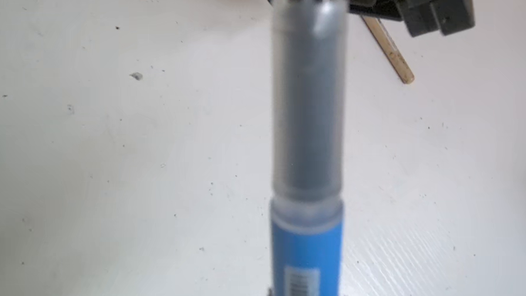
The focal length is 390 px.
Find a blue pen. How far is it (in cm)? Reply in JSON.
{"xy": [308, 21], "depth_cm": 4.9}
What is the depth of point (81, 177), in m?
0.198
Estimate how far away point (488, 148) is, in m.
0.376
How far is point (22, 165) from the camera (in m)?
0.187
